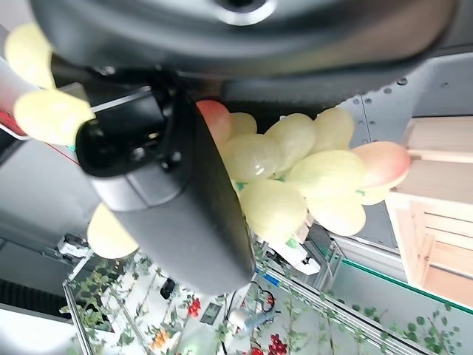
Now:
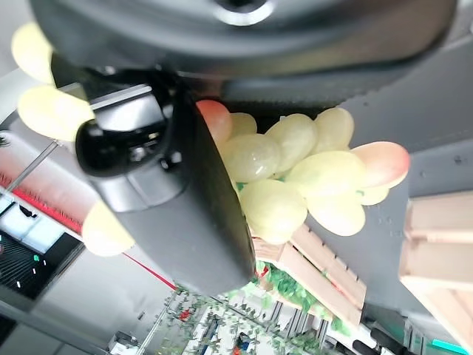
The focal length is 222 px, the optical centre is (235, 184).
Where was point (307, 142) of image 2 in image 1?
moved
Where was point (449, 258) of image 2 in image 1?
[442, 179]
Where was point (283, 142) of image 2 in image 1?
moved
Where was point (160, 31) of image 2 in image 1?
on the gripper
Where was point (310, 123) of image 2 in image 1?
moved
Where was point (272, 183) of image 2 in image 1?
moved
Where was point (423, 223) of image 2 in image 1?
[420, 144]
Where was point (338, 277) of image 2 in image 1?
hidden
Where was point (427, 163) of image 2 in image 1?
[457, 71]
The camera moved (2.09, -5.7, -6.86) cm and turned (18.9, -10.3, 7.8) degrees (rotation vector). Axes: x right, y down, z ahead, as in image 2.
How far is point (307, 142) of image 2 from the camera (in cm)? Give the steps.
In image 1: it moved, so can't triangulate
Depth by eye ≈ 10.4 cm
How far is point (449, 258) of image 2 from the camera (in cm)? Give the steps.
In image 1: (442, 179)
Lens distortion: small
With the camera's turn undone = (442, 179) rotated by (-18.9, 10.3, -7.8) degrees = (543, 222)
Parallax in x = 543 - 449 = 94 px
Pixels from centre = 543 - 235 = 308 px
Depth = (focal length × move right - pixels from centre × move ahead) / parallax = (222 × 2.09 - 308 × (-6.86)) / 94 = (463.98 - (-2112.88)) / 94 = 2576.86 / 94 = 27.4 cm
